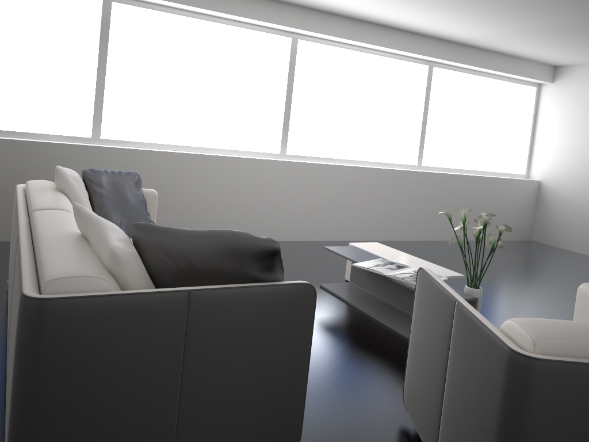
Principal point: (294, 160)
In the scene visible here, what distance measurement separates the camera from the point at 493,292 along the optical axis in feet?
14.2

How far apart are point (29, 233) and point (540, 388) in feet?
6.18

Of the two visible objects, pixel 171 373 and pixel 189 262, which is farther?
pixel 189 262

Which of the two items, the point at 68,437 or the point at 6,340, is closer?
the point at 68,437

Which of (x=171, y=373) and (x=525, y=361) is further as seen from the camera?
(x=171, y=373)

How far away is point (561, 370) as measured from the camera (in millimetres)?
1284

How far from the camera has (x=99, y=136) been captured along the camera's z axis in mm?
4748

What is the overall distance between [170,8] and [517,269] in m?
4.43

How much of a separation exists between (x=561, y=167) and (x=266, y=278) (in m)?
6.50

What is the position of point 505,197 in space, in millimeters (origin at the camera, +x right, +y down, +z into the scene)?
(2899, 508, 6966)

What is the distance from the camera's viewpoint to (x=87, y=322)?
139cm

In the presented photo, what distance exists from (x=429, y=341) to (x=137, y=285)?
43.4 inches

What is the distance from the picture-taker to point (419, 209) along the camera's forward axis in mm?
6304

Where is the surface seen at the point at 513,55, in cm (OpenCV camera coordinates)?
(291, -138, 671)

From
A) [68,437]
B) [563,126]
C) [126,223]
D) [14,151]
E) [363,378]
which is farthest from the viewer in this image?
[563,126]

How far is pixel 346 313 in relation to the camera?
11.1 ft

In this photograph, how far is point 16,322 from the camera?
140 cm

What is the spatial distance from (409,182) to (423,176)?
0.73 ft

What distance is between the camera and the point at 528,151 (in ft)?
24.2

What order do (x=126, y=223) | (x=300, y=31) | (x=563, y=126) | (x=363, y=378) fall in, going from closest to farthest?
(x=363, y=378) < (x=126, y=223) < (x=300, y=31) < (x=563, y=126)

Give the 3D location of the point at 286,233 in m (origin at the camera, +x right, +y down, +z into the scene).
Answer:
(-0.08, 0.79, 5.50)

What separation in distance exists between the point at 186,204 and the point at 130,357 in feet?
11.7

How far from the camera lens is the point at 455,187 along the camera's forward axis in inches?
257
